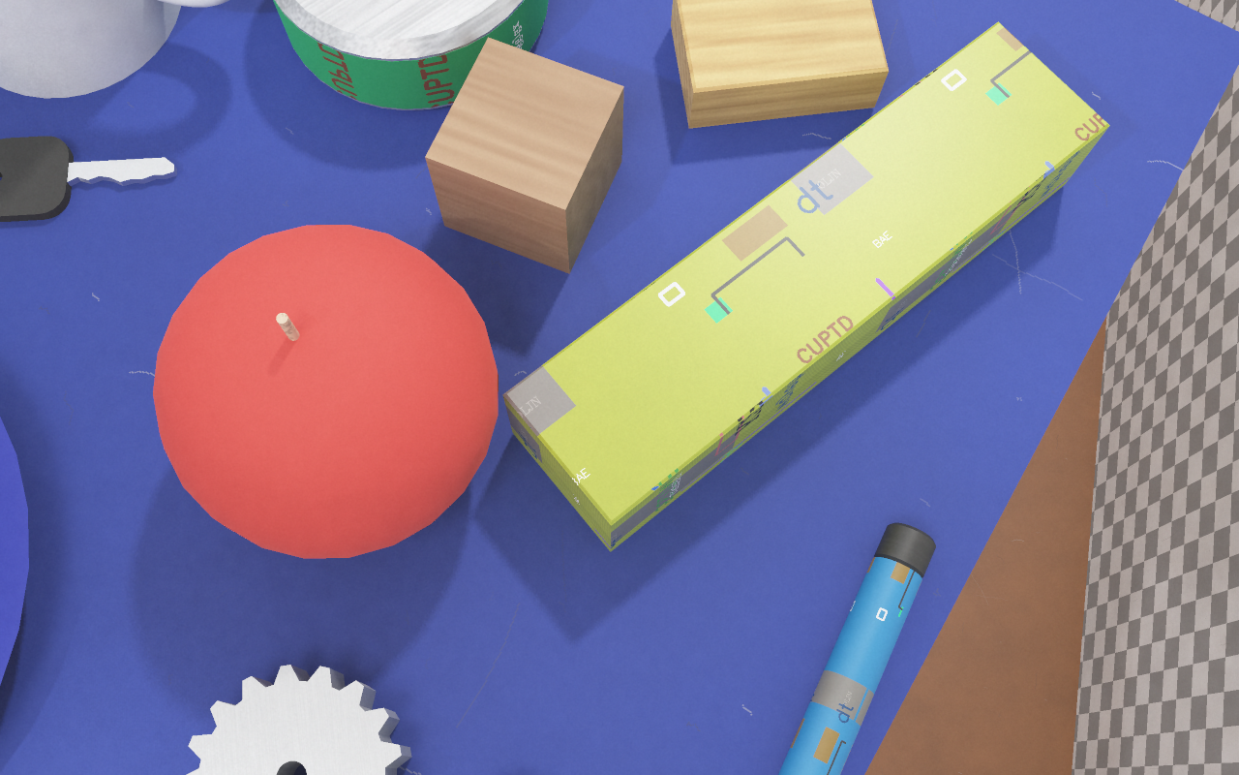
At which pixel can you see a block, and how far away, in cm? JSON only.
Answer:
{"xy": [775, 58], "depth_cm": 35.0}

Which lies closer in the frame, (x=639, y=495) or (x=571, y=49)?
(x=639, y=495)

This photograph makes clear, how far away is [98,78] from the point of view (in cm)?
36.4

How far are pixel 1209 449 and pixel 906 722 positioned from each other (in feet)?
1.10

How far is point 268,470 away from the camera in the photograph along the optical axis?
26.1 centimetres

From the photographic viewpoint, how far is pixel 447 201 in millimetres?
337

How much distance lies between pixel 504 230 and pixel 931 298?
128 mm

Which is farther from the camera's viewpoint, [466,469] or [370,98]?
[370,98]

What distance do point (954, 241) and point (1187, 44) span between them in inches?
5.24

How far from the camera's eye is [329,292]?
0.872ft

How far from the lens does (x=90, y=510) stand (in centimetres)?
32.6

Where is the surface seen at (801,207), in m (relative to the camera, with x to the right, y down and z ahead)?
(0.049, -0.049, 0.319)

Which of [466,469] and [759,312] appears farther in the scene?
[759,312]

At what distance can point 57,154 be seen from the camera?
1.172 feet

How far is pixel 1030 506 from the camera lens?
105.8 cm

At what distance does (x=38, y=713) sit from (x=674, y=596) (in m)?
0.17

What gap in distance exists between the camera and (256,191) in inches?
14.10

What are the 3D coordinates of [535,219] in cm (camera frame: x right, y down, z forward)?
(-2.3, -4.6, 32.5)
